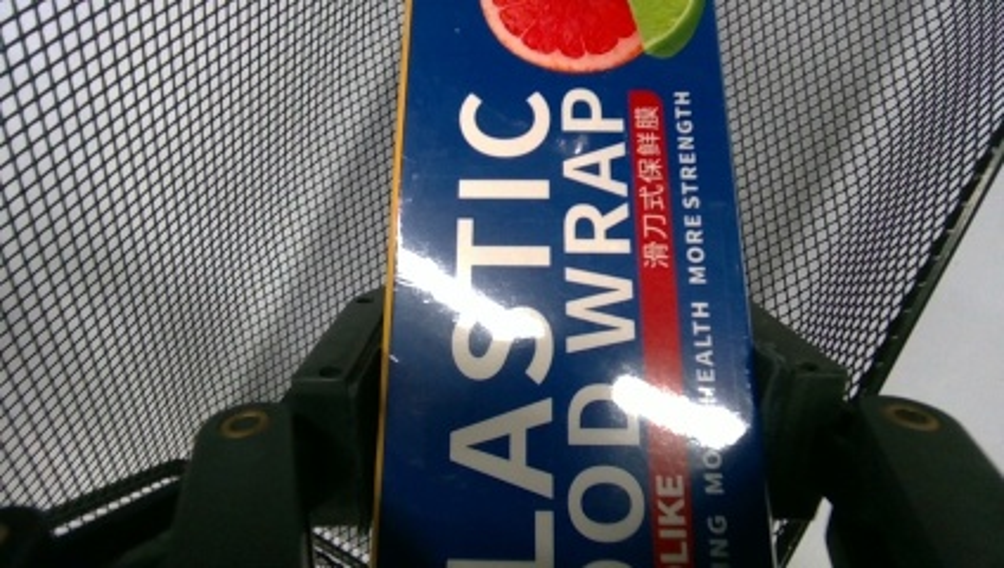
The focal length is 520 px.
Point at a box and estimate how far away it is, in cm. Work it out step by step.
Location: (569, 443)
Edge pixels: (394, 284), (744, 284)
Apparent size = 744 - 394 = 350 px
Real size: about 5.4 cm
Depth = focal length * real size / apparent size = 520 * 5.4 / 350 = 8.0 cm
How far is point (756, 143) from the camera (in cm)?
17.1
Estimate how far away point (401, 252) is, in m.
0.081
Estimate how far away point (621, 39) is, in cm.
8.8
